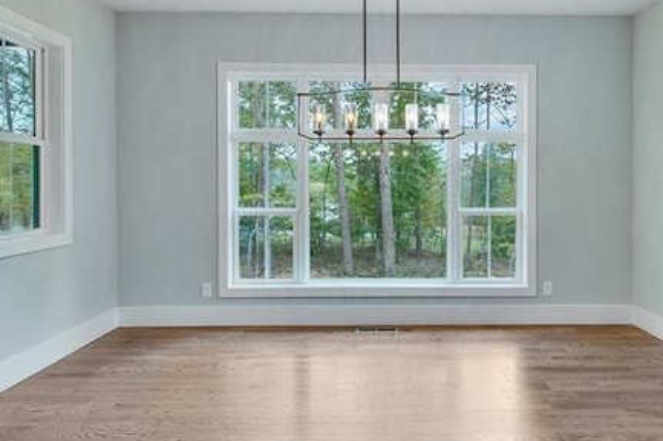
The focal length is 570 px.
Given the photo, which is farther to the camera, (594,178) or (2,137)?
(594,178)

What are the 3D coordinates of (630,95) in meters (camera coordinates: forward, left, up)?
(4.89, -2.73, 1.14)

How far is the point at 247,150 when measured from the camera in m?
5.35

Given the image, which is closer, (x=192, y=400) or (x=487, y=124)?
(x=192, y=400)

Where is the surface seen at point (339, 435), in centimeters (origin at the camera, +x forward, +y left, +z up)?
(297, -5, -109)

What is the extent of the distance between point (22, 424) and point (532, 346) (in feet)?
11.1

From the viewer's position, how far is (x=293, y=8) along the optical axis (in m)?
4.88

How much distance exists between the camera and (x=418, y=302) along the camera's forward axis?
5158 mm

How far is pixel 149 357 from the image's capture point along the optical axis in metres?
4.44

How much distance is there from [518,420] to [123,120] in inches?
162

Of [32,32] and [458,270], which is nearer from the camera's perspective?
[32,32]

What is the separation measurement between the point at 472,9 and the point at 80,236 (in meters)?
3.72

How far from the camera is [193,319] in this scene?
210 inches

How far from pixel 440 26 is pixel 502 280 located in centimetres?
241

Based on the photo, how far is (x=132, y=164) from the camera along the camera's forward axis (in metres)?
5.29

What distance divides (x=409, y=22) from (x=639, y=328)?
3405mm

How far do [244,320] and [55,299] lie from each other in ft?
5.06

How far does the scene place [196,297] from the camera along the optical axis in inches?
210

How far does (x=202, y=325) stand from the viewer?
5316 millimetres

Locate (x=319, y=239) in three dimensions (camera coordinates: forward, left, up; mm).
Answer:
(5399, 103, -174)

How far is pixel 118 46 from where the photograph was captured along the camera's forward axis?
5.23 meters
